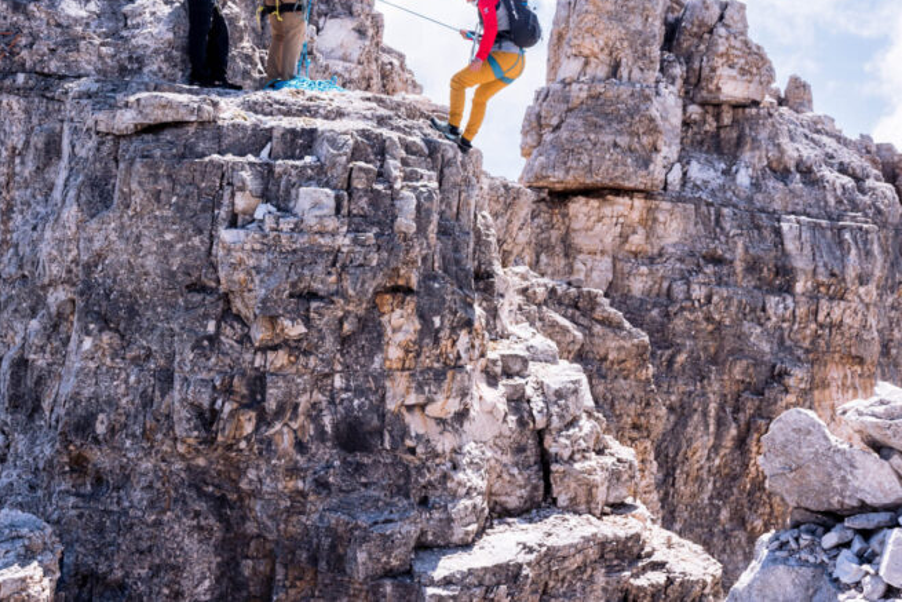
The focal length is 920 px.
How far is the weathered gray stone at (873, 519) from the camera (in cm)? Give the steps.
Edge pixels: (843, 522), (897, 519)
Actual size ≈ 34.4 cm
Apparent size = √((897 - 843)² + (522 - 519)²) = 54 px
Depth = focal length · actual size / apparent size = 920 · 34.4 / 54 = 586.1 cm
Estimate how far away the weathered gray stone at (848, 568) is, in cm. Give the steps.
Edge pixels: (848, 549), (848, 584)
Actual size ≈ 21.8 cm
Apparent size = 584 - 549 = 35 px
Depth = focal length · actual size / apparent size = 920 · 21.8 / 35 = 573.0 cm
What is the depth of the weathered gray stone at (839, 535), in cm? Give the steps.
Edge pixels: (821, 546), (854, 531)
Actual size ≈ 23.5 cm
Apparent size = √((854 - 821)² + (546 - 531)²) = 36 px
Depth = focal length · actual size / apparent size = 920 · 23.5 / 36 = 600.6 cm
